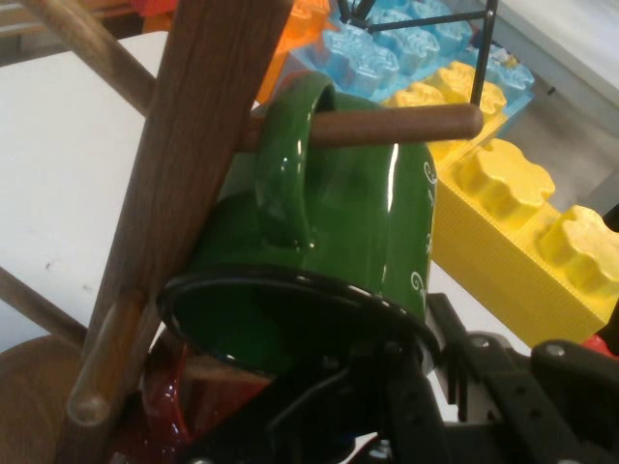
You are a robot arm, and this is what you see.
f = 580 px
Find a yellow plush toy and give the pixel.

I'd need a view that shows the yellow plush toy, and this one doesn't.

